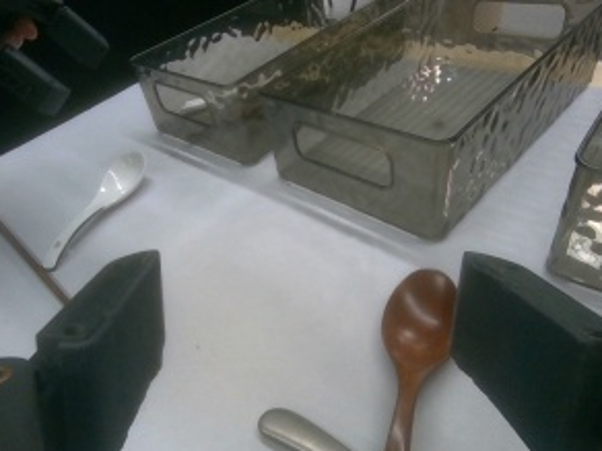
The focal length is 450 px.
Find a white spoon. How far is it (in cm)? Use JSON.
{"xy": [124, 178], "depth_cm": 40.6}
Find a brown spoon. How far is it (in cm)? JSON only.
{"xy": [417, 314], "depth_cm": 23.5}
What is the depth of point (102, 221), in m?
0.385
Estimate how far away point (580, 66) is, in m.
0.349
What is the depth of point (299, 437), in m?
0.212
